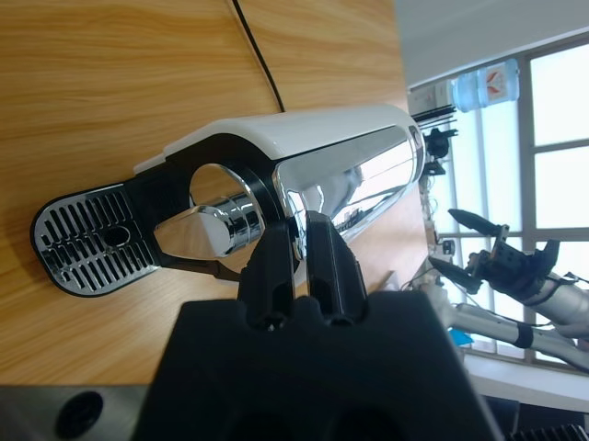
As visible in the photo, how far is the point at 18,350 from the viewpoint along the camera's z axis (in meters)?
0.202

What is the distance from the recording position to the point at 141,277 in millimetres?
249

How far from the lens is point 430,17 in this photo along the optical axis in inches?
66.51

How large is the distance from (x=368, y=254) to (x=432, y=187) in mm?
1892

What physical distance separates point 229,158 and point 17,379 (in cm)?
24.3

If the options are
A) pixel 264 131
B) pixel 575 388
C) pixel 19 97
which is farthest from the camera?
pixel 575 388

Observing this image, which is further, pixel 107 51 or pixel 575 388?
pixel 575 388

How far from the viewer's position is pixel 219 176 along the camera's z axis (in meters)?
0.136

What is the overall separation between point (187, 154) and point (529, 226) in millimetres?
2441

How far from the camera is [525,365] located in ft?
7.152

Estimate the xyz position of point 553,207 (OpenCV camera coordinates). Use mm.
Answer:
(1691, -209, 1795)

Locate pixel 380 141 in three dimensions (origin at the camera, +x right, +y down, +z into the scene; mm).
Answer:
(57, -69, 194)

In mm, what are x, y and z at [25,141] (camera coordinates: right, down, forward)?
(-213, -75, 205)

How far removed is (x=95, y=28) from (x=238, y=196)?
0.251 m

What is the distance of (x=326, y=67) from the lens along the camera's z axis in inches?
20.25

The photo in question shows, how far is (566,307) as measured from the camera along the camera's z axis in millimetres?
351

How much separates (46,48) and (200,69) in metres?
0.146

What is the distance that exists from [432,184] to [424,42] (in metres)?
0.989

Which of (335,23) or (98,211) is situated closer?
(98,211)

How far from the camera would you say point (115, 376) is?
25.3 centimetres

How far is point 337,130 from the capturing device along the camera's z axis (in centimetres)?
16.2

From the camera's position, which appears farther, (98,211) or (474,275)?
(474,275)

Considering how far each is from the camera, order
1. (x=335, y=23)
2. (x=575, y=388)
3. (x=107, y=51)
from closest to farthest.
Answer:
(x=107, y=51)
(x=335, y=23)
(x=575, y=388)
